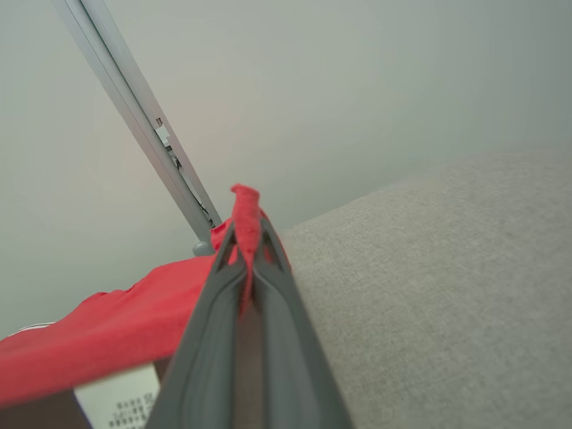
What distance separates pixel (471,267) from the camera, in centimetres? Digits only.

20.4

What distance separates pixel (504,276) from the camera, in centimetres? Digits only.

19.1

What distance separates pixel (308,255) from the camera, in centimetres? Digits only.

27.1

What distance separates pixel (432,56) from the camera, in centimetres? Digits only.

53.1

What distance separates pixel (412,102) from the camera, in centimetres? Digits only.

56.4

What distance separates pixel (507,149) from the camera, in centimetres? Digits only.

32.3

